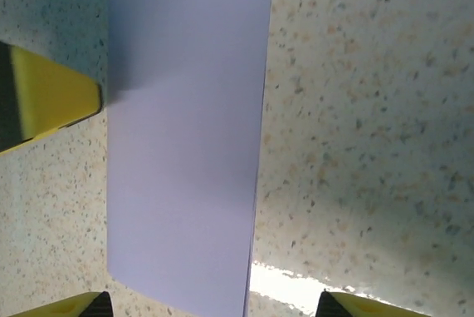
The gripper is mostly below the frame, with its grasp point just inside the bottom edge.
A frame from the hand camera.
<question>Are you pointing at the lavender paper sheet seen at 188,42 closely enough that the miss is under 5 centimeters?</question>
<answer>Nope</answer>
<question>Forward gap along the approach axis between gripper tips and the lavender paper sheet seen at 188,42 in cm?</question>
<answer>10.1 centimeters</answer>
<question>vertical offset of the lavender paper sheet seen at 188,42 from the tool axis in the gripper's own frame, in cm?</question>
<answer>Up 6.6 centimeters</answer>
